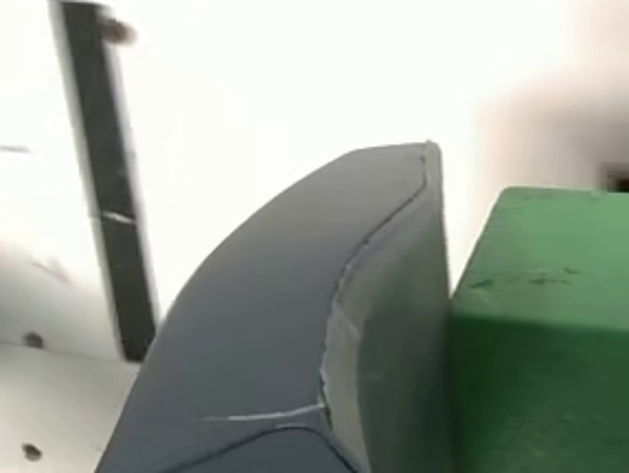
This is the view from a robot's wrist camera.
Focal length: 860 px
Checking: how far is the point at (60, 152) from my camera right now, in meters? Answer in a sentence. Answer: The point at (60, 152) lies at roughly 0.335 meters from the camera.
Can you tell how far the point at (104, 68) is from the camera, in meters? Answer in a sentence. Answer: In this image, the depth of the point at (104, 68) is roughly 0.312 meters.
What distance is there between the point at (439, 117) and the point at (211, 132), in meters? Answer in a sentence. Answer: The distance from the point at (439, 117) to the point at (211, 132) is 0.082 meters.
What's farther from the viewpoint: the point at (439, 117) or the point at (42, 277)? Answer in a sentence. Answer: Between the point at (42, 277) and the point at (439, 117), the one that lies farther from the camera is the point at (42, 277).
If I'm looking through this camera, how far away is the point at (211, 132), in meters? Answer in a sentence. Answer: The point at (211, 132) sits 0.310 meters from the camera.
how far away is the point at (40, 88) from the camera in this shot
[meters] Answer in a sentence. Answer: The camera is separated from the point at (40, 88) by 0.324 meters.
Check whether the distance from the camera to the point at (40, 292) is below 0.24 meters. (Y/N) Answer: N
